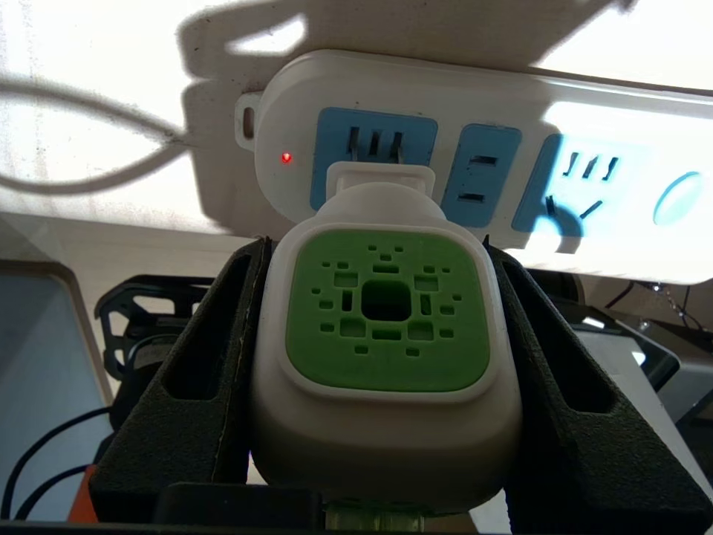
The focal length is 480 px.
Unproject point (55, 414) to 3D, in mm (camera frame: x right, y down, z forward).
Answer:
(-780, 379, 1199)

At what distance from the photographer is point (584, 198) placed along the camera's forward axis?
16.8 centimetres

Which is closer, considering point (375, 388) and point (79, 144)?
point (375, 388)

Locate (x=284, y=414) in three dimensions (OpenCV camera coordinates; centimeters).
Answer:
(-1.1, 2.3, 7.4)

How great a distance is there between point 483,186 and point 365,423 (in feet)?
0.36

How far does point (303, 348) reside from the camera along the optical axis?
78mm

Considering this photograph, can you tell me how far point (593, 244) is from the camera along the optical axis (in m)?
0.18

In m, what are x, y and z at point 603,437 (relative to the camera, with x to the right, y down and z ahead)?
(0.036, 0.025, 0.072)

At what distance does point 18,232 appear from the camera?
3.848 ft

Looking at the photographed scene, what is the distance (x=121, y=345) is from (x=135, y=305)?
44 mm

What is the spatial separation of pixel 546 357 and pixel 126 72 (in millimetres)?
158

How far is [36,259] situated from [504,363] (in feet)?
4.73

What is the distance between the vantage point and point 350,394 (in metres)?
0.07

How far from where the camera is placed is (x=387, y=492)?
76mm

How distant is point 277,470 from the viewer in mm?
77

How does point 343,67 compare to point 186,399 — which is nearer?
point 186,399

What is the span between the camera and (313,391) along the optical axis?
74mm

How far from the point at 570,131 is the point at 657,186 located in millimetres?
39

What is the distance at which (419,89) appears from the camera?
0.15 meters

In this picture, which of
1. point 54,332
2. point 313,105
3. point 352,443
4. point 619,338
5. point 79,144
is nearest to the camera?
point 352,443

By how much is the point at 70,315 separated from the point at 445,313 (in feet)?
4.63

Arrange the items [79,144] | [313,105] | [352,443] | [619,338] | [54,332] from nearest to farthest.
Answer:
1. [352,443]
2. [313,105]
3. [79,144]
4. [619,338]
5. [54,332]
